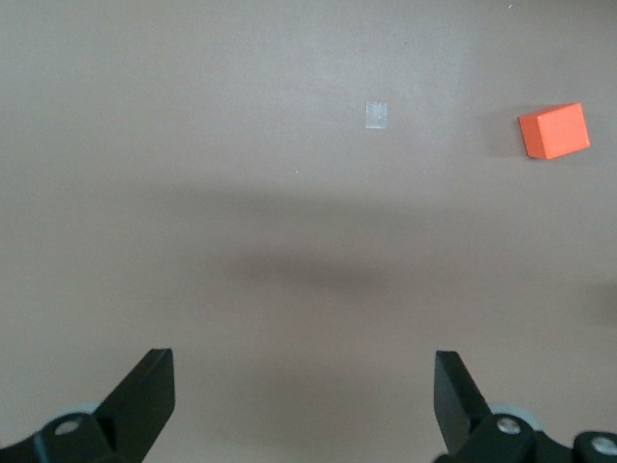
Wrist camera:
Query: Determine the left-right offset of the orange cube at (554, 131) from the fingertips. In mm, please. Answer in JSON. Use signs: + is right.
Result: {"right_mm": 247}
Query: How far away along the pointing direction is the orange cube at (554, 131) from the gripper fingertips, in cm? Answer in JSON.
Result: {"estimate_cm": 31.9}
